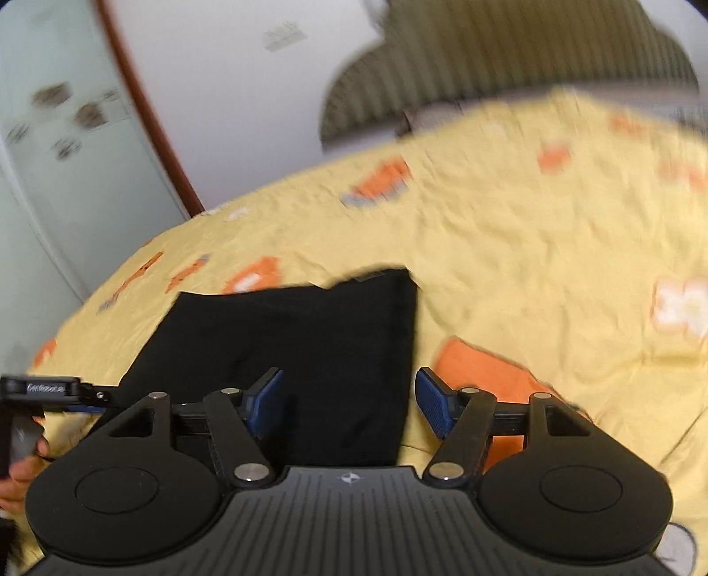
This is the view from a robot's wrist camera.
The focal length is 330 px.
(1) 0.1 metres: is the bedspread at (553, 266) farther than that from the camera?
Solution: Yep
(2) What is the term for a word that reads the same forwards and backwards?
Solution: Such a word is called a palindrome.
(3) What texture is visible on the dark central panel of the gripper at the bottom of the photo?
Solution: The panel has a ridged texture of closely spaced, roughly vertical grooves.
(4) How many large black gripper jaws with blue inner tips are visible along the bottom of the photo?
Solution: Two jaws
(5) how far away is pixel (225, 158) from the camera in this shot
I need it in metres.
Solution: 1.371 metres
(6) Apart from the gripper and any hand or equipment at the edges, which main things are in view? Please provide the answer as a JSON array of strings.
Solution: ["yellow bedspread", "folded black cloth", "headboard", "wall"]
